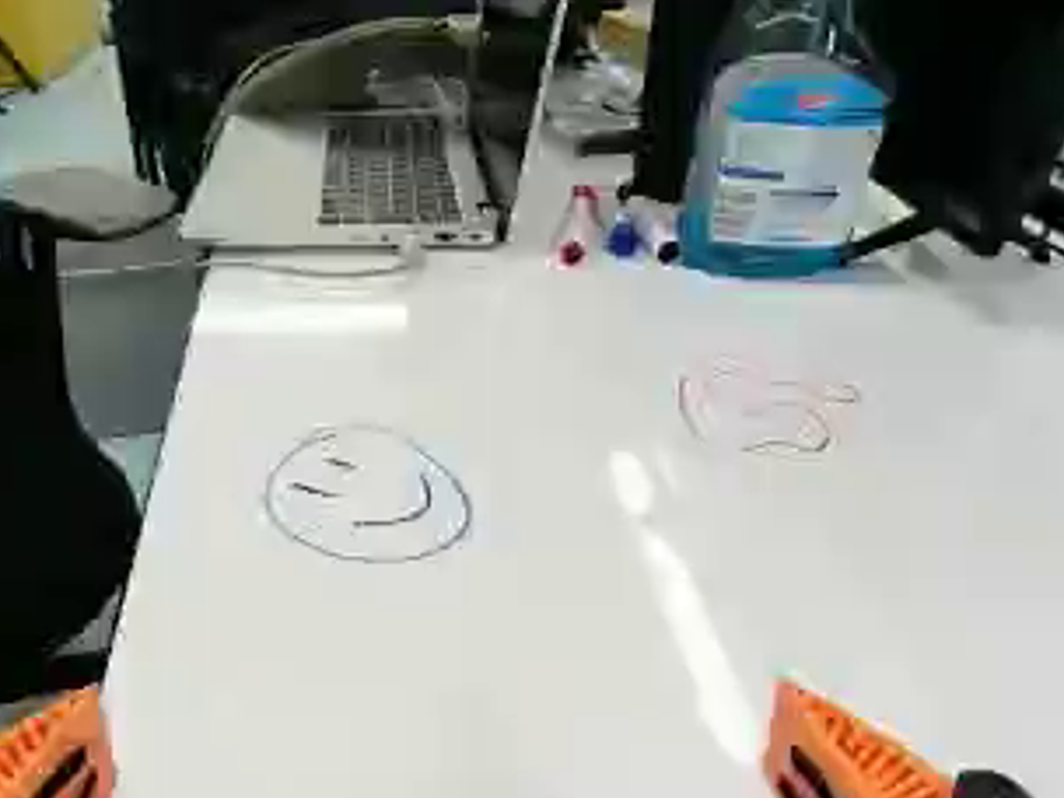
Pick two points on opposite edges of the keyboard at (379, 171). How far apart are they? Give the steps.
True span ~ 10.1 cm
Opposite edges: (323, 171), (449, 171)
Span in the image = 449 - 323 = 126 px
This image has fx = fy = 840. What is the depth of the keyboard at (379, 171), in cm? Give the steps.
Depth = focal length * true span / span in the image = 840 * 10.1 / 126 = 67.3 cm
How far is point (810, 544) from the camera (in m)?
0.355
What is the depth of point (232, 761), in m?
0.267
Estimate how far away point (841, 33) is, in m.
0.478
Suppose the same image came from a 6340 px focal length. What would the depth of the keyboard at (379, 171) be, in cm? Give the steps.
Depth = focal length * true span / span in the image = 6340 * 10.1 / 126 = 508.2 cm
